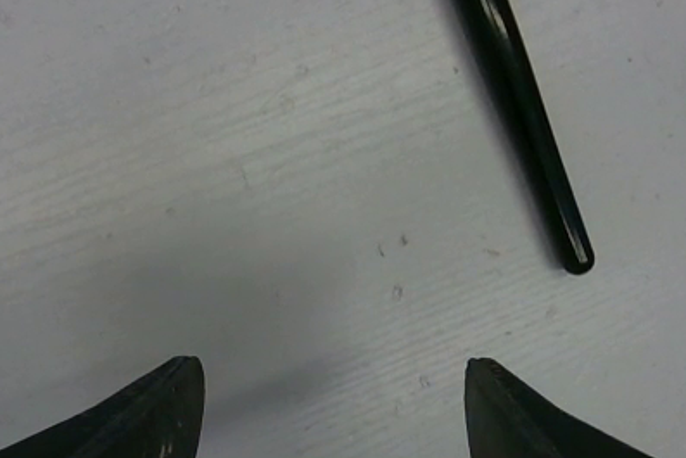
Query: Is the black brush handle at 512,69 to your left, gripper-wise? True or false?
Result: false
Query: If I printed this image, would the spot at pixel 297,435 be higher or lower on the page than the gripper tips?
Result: In the image, the spot at pixel 297,435 appears lower than the gripper tips.
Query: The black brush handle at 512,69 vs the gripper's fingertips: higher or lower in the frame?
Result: In the frame, the black brush handle at 512,69 appears higher than the gripper's fingertips.
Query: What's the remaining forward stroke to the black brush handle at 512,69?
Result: Around 9.7 cm forward.
